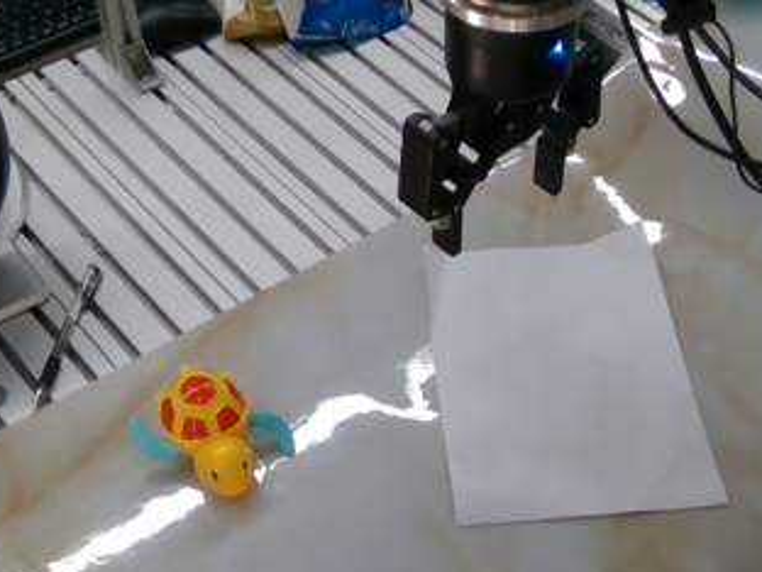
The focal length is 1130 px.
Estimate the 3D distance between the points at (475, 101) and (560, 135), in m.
0.084
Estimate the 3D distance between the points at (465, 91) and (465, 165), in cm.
4.7
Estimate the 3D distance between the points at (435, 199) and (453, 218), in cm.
3.1
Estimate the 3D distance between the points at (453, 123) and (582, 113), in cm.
11.4
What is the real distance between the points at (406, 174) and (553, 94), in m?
0.105
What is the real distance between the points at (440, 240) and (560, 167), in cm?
10.0
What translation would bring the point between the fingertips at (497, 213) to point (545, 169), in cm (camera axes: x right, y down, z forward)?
3.3, -3.1, 0.7
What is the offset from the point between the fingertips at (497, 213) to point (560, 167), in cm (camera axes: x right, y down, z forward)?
4.2, -3.0, -0.5
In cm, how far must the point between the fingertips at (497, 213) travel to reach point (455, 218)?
5.7
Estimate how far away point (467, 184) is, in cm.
68.6
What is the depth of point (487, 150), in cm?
67.0
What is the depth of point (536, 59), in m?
0.621
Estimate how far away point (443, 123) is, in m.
0.648
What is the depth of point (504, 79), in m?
0.628
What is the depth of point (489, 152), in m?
0.673
